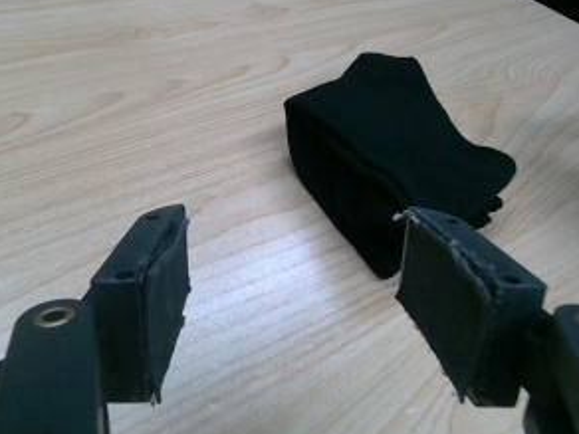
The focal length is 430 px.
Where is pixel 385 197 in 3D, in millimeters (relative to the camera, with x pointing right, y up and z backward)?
(38, 8, -174)

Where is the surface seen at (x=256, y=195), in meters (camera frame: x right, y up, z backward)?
(-0.016, 0.010, -0.206)

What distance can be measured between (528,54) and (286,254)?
32.2 centimetres

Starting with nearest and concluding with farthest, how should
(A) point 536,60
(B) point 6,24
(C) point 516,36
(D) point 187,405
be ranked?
(D) point 187,405, (B) point 6,24, (A) point 536,60, (C) point 516,36

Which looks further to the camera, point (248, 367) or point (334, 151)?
point (334, 151)

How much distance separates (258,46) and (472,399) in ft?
0.891

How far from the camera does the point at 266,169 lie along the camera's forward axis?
219 millimetres

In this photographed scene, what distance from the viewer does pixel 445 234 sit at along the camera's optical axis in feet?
0.292

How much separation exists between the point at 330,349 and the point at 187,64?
0.195 meters

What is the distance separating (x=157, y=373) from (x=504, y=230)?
202 mm

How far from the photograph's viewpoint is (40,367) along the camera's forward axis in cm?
5.4

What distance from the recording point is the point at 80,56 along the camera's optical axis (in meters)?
0.249

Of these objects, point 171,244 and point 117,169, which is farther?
point 117,169

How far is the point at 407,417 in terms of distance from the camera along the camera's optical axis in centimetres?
15.4

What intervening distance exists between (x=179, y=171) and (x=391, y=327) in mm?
119

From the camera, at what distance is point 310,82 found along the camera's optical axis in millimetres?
281

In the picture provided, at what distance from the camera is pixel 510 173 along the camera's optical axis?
210 mm

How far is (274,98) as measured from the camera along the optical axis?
26.2 cm

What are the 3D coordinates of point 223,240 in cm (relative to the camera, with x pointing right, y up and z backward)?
(-2.9, -1.0, -18.5)

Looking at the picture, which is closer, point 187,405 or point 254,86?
point 187,405

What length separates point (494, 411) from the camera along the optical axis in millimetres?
163

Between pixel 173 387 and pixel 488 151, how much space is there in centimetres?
18.2

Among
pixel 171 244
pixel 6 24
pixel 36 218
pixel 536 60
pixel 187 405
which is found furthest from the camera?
pixel 536 60
